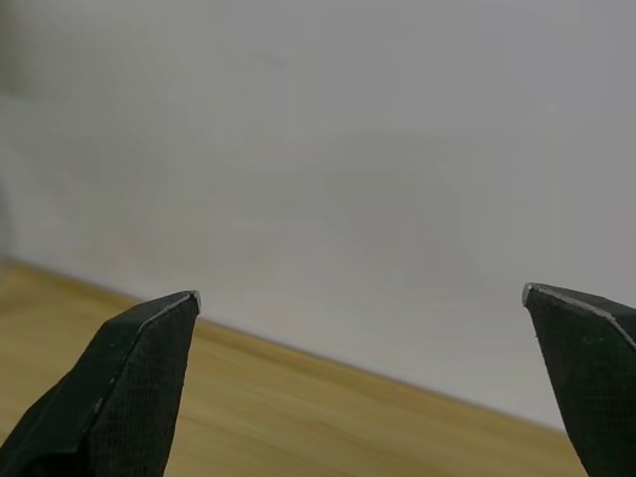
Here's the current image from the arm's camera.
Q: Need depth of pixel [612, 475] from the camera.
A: 7.1 cm
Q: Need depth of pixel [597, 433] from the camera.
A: 7.5 cm
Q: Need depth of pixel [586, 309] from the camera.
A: 7.9 cm
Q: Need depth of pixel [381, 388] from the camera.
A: 33.7 cm
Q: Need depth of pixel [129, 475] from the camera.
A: 6.7 cm
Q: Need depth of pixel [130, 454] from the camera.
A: 6.7 cm
